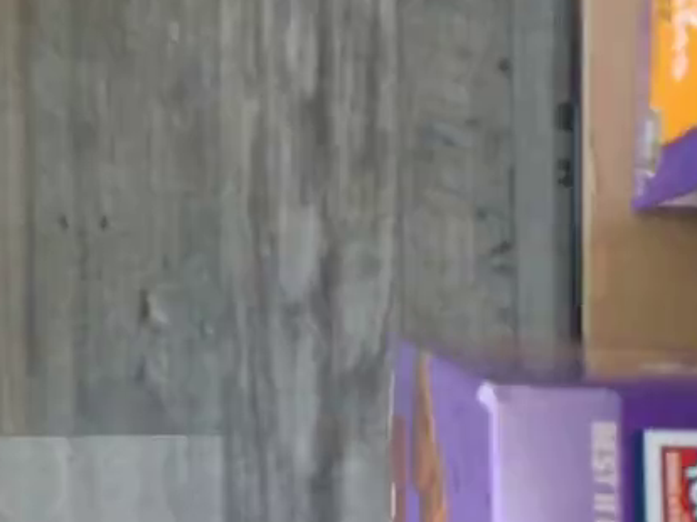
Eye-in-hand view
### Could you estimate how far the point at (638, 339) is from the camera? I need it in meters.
0.351

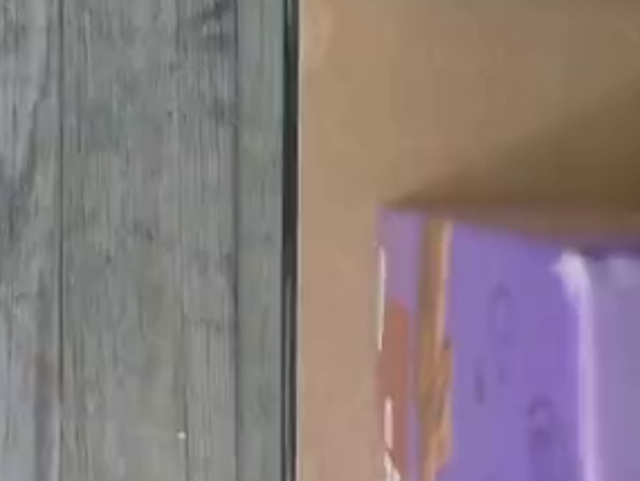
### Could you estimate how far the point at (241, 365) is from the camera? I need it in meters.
0.369

